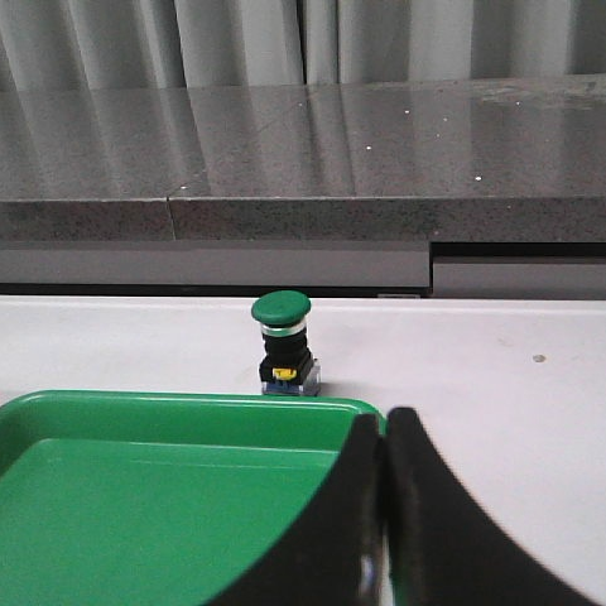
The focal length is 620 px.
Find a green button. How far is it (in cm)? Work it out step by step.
Location: (283, 308)
Opposite edges: (251, 308), (309, 308)
Apparent size = 309 - 251 = 58 px
Physical size ≈ 3.7 cm
Depth = focal length * physical size / apparent size = 620 * 3.7 / 58 = 39.6 cm
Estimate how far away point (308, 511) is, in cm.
8.0
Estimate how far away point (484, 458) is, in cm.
37.4
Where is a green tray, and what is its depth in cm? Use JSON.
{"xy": [120, 498], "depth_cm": 35.6}
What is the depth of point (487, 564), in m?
0.07
